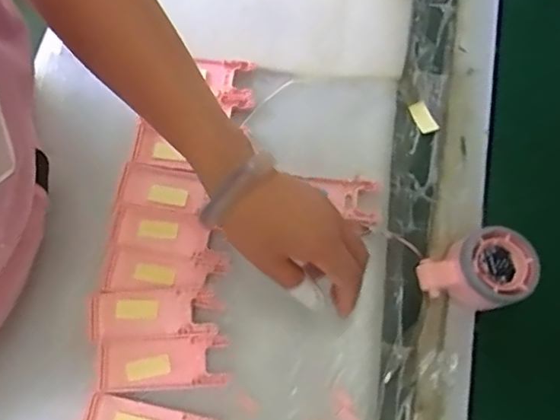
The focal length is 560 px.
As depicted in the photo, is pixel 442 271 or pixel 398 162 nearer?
pixel 442 271

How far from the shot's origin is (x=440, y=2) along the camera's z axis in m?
0.584

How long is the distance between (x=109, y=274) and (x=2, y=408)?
13.0 cm

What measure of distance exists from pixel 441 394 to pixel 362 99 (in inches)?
10.30

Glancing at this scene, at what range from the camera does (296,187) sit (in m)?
0.398

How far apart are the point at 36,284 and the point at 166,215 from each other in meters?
0.123

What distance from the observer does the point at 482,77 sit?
1.830 feet

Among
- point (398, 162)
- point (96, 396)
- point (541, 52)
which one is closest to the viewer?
point (96, 396)

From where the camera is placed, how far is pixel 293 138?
52.2cm

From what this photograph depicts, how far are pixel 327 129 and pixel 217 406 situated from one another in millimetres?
258

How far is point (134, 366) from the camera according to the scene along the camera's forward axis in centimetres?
44.4

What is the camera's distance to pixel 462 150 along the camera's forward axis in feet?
1.744

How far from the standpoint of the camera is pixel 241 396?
442 millimetres

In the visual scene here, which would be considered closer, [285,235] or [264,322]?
[285,235]

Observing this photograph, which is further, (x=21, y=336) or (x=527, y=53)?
(x=527, y=53)

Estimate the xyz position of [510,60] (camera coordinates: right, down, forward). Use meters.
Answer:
(0.259, -0.170, 0.656)

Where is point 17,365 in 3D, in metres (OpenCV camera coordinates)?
(-0.210, 0.124, 0.440)

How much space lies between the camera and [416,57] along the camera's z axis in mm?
554

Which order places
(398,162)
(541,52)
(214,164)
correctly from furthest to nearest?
(541,52)
(398,162)
(214,164)

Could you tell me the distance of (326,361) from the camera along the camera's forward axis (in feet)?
1.482

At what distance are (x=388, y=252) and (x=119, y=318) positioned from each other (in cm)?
22.8

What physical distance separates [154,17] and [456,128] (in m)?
0.301

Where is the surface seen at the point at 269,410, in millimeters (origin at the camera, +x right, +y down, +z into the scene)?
(-9, 152, 440)
